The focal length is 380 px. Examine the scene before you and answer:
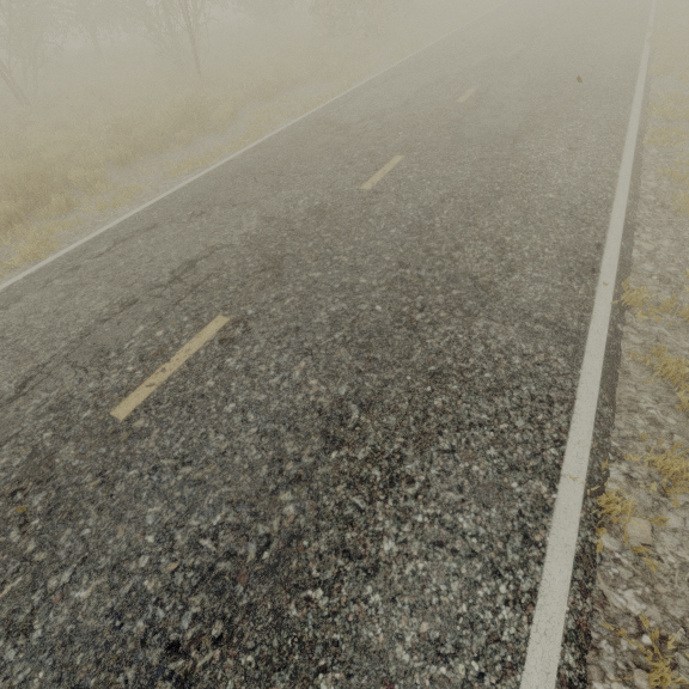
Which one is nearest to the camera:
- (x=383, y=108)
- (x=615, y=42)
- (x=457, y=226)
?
(x=457, y=226)

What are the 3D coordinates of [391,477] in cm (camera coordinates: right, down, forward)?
(36, 102, 290)

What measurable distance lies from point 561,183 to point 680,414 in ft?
13.8

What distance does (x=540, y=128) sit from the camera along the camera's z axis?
781 centimetres

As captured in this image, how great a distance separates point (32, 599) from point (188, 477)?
45.5 inches

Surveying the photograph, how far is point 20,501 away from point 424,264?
455cm

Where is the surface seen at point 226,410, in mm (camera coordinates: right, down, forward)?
(-1058, 600, 3399)

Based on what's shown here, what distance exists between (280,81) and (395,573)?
14211mm

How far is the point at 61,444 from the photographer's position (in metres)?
3.26

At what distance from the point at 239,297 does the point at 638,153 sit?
7407 mm

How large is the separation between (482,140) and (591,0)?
777 inches

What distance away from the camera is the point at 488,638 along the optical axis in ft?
7.27

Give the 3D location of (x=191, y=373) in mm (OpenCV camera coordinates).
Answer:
(-1504, 294, 3739)

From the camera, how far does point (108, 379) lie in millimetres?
3770

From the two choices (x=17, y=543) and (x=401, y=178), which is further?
(x=401, y=178)

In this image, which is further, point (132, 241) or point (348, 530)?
point (132, 241)

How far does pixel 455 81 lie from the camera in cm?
1070

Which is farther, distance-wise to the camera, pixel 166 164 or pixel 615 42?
pixel 615 42

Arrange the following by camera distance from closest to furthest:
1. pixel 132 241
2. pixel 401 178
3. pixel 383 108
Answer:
1. pixel 132 241
2. pixel 401 178
3. pixel 383 108

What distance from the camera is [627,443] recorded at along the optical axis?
3.16 meters

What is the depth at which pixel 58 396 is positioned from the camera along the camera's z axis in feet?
12.0

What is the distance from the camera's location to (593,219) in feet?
17.7

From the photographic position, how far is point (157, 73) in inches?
574
